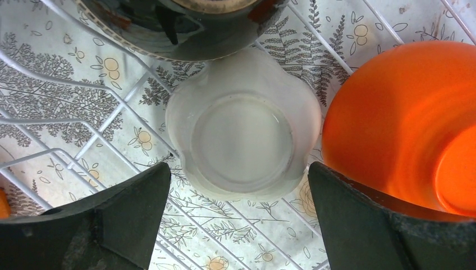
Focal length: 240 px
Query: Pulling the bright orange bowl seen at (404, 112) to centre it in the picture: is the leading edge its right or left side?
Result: left
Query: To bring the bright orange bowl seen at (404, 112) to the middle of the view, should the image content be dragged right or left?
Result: left
